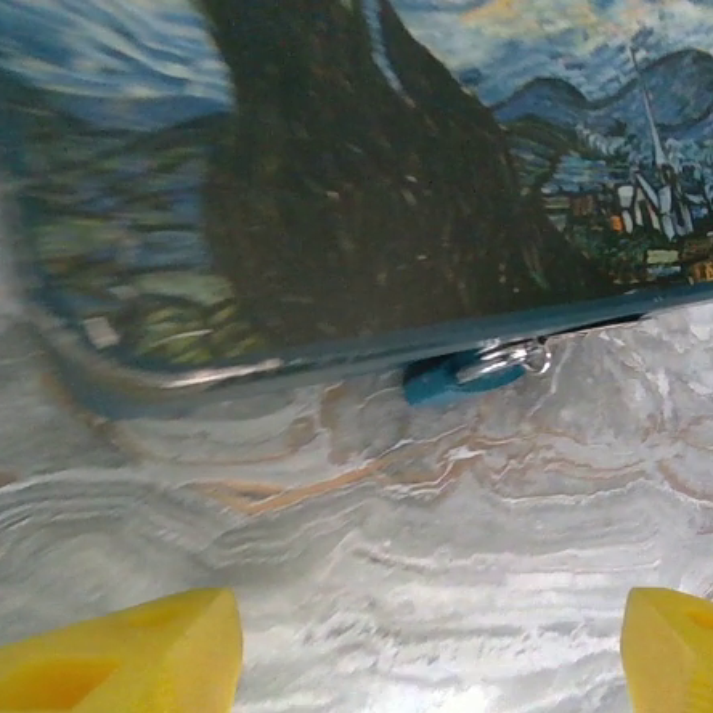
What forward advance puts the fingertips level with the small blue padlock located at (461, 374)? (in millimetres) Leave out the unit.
67
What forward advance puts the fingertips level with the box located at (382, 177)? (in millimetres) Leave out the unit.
18
